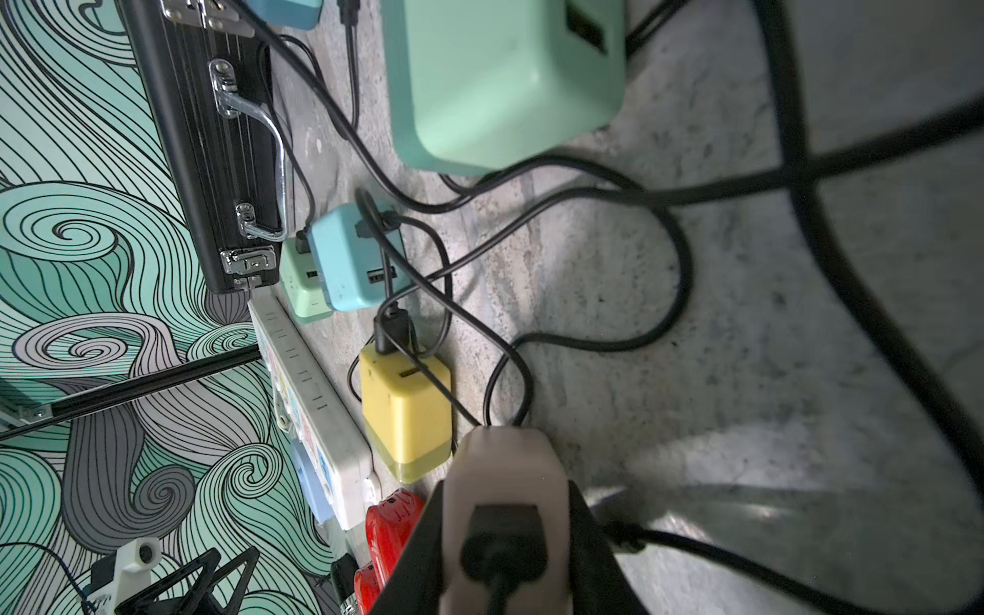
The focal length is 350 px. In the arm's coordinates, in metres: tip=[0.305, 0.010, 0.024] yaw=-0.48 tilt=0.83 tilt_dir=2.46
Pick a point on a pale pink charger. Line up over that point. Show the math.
Pale pink charger: pixel (500, 469)
Where the gripper would land: (559, 455)
Gap right in the image ≈ 0.010 m, ignoring height (the point only appears left of the landing spot because of the viewpoint)
Gap up in the image ≈ 0.022 m, ignoring height (the point only appears below the landing spot because of the viewpoint)
Image right, in the arm's axes = (cos(yaw), sin(yaw)) = (cos(-0.48), sin(-0.48)) = (0.887, -0.462)
Image up, in the arm's axes = (-sin(yaw), cos(yaw)) = (0.462, 0.887)
Move = gap right × image right + gap up × image up = 0.010 × (0.887, -0.462) + 0.022 × (0.462, 0.887) = (0.019, 0.015) m
New position = tip + move = (0.305, 0.010) + (0.019, 0.015) = (0.324, 0.025) m
Length of the move = √(0.019² + 0.015²) = 0.024 m
Lined up already (within 0.02 m)? 0.024 ≥ 0.02, so no
